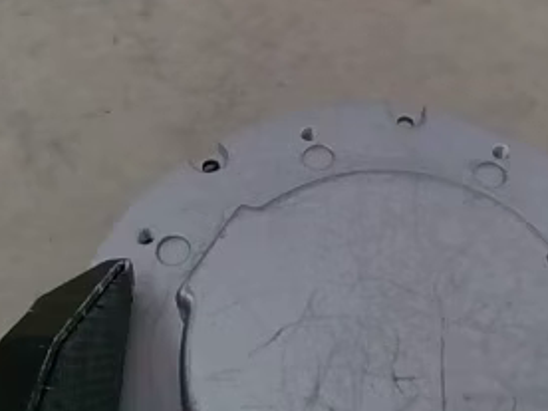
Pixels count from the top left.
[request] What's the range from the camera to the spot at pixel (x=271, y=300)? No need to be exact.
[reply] 10 centimeters
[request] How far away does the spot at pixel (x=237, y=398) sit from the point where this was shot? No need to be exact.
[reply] 9 centimeters
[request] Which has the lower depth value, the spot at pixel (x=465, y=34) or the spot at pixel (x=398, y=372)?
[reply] the spot at pixel (x=398, y=372)
